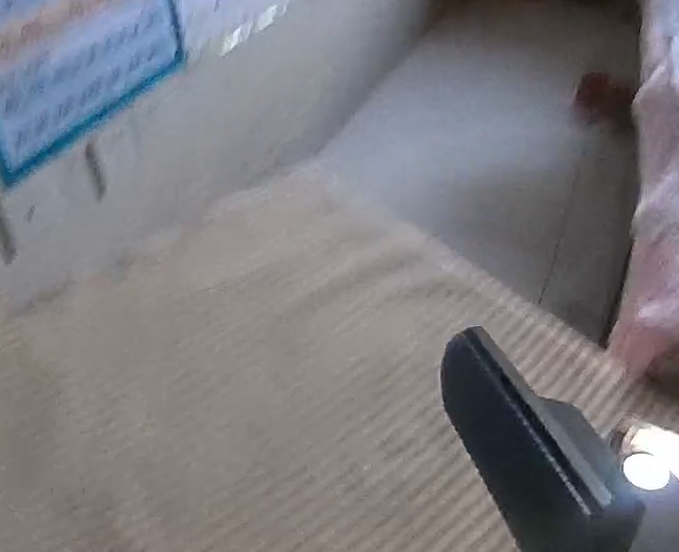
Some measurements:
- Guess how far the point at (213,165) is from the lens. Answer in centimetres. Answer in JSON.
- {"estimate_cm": 114.4}
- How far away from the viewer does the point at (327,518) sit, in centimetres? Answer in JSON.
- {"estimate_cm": 36.8}
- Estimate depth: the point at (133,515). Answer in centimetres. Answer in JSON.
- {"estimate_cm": 36.4}
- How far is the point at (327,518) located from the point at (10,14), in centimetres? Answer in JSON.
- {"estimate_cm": 66.2}
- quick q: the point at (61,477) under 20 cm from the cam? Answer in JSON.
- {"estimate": false}
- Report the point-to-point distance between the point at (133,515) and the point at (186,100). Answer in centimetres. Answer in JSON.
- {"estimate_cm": 79.9}
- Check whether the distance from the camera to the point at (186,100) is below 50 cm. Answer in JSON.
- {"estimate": false}
